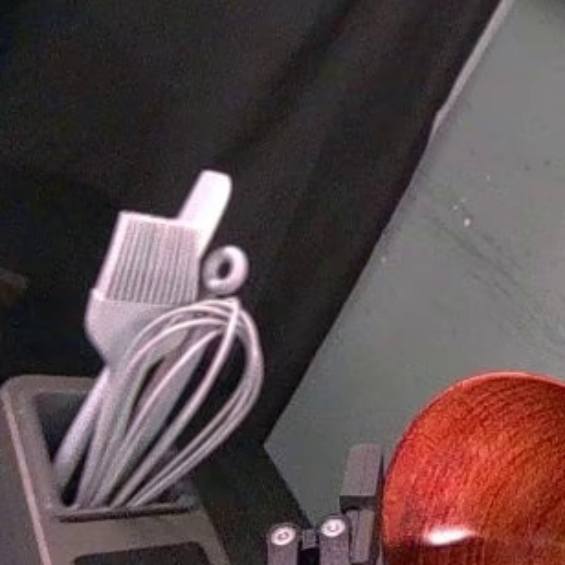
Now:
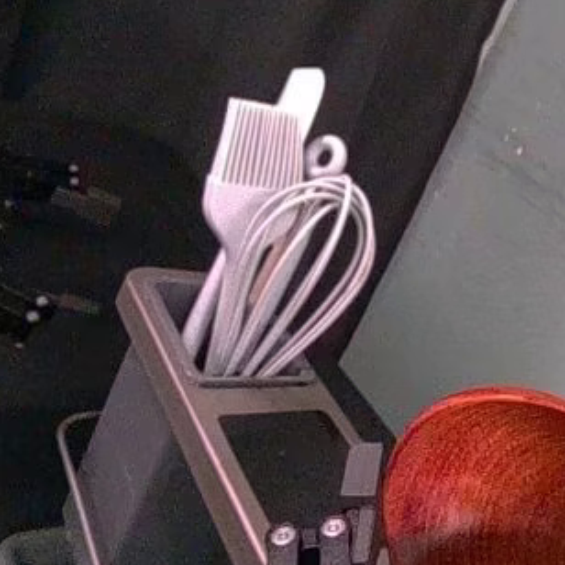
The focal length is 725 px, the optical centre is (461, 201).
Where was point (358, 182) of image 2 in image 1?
[305, 245]
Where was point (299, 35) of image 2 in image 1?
[254, 98]
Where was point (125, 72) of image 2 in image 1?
[69, 125]
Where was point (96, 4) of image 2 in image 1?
[42, 57]
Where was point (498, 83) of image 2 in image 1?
[450, 153]
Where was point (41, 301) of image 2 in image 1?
out of view
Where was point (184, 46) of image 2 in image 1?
[132, 103]
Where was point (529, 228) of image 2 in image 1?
[473, 302]
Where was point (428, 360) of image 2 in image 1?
[366, 431]
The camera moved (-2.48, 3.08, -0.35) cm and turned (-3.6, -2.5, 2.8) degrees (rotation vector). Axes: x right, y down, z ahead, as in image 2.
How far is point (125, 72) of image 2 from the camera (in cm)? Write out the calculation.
In image 1: (69, 125)
Lens distortion: small
Without the rotation = (69, 125) rotated by (3.6, 2.5, -2.8) degrees = (102, 99)
Disparity in y = 99 - 72 = 27 px
Pixels from centre = 99 - 201 = -102 px
Depth = (focal length · move down - pixels from centre · move ahead) / disparity = (725 · 3.08 - (-102) · (-0.35)) / 27 = (2233 - 35.7) / 27 = 2197.3 / 27 = 81.4 cm
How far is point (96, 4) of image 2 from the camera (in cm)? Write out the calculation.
In image 1: (42, 57)
Lens distortion: small
Without the rotation = (42, 57) rotated by (3.6, 2.5, -2.8) degrees = (70, 33)
Disparity in y = 33 - 4 = 29 px
Pixels from centre = 33 - 201 = -168 px
Depth = (focal length · move down - pixels from centre · move ahead) / disparity = (725 · 3.08 - (-168) · (-0.35)) / 29 = (2233 - 58.8) / 29 = 2174.2 / 29 = 75.0 cm
